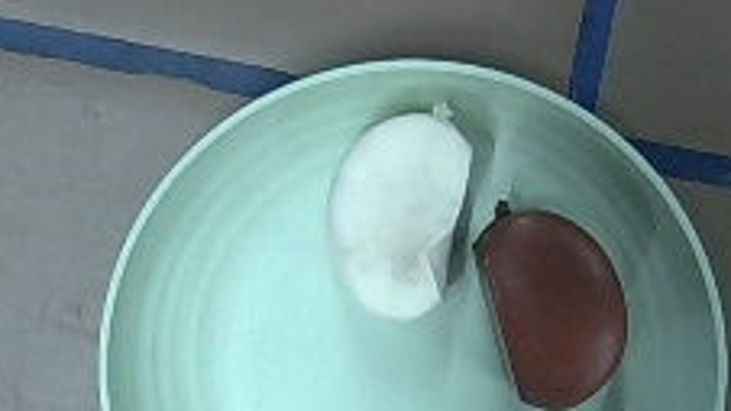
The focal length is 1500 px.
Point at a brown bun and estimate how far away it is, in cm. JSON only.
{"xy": [557, 312], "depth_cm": 45.9}
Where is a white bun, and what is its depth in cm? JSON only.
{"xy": [402, 215], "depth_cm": 45.8}
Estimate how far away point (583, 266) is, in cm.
46.2
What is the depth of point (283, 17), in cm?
49.0
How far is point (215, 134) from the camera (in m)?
0.469
